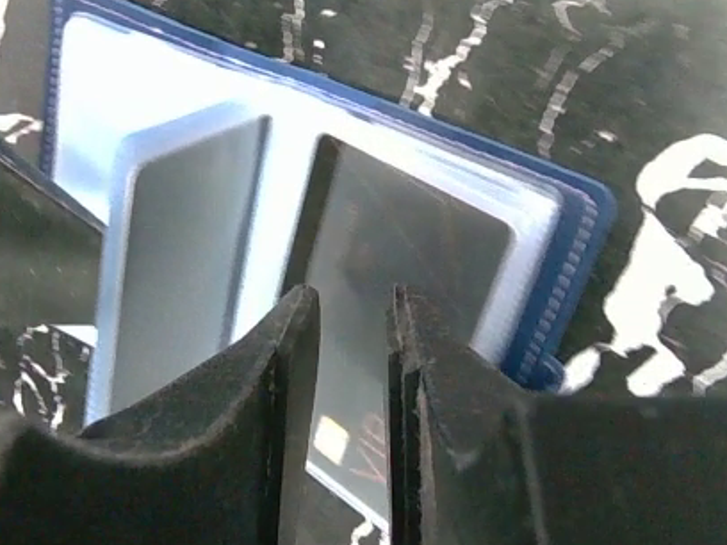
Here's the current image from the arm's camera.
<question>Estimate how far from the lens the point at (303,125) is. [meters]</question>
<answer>Looks like 0.169 m.</answer>
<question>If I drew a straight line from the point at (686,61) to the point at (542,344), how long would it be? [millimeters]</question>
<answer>roughly 70 mm</answer>
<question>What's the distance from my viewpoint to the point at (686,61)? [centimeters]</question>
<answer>That's 13.2 cm.</answer>
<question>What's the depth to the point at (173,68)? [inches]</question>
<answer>Approximately 7.1 in.</answer>
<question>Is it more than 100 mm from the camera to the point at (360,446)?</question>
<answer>yes</answer>
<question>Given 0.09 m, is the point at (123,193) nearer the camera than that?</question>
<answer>no</answer>
